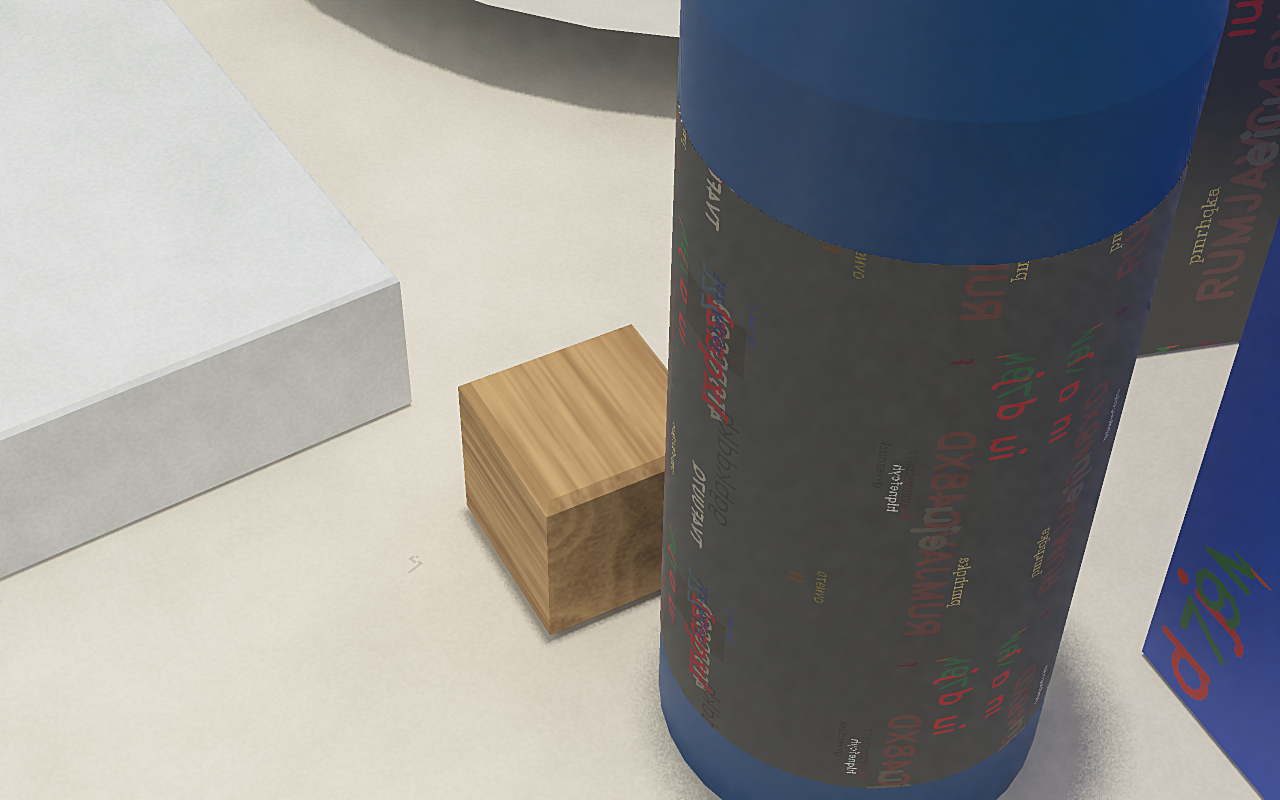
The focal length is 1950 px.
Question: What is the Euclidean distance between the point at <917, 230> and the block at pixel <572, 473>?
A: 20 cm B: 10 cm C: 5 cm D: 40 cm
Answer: B

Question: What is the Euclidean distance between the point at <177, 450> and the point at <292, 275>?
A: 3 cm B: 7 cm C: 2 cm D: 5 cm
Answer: A

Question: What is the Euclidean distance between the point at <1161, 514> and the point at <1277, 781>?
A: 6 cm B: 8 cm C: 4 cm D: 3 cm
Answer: A

